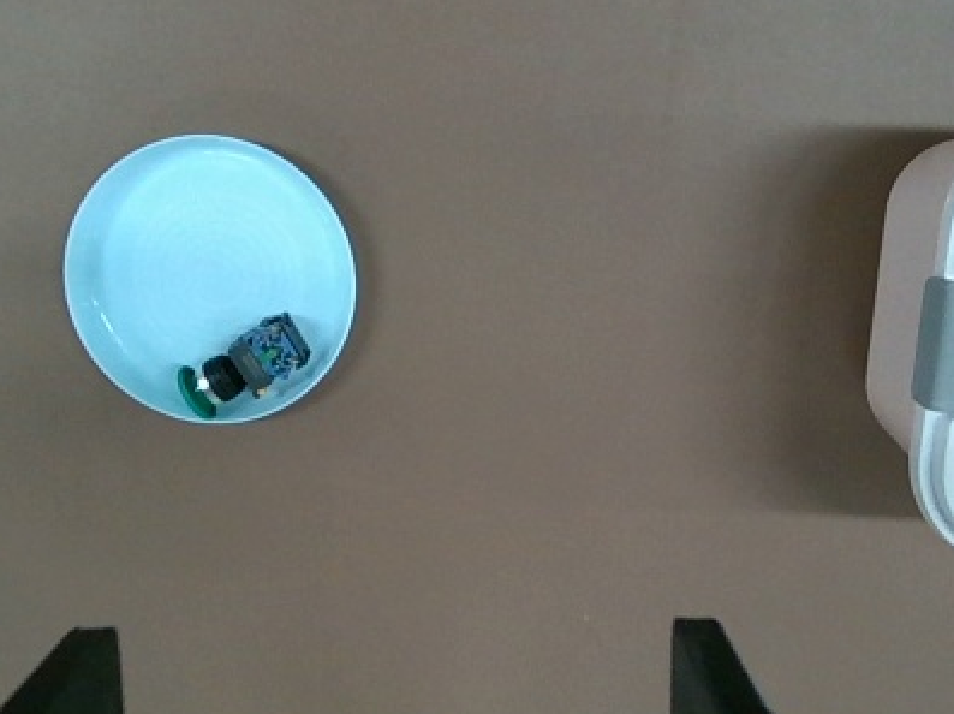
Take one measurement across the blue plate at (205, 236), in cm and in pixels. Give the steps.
True size ≈ 18.3 cm
Edge pixels: (66, 278), (354, 278)
Apparent size = 354 - 66 = 288 px
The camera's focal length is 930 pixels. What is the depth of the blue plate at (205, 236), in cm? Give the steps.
Depth = focal length * true size / apparent size = 930 * 18.3 / 288 = 59.1 cm
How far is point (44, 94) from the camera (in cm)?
58.5
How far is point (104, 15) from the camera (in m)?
0.575
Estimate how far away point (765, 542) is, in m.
0.628
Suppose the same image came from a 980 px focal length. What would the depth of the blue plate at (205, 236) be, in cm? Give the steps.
Depth = focal length * true size / apparent size = 980 * 18.3 / 288 = 62.3 cm
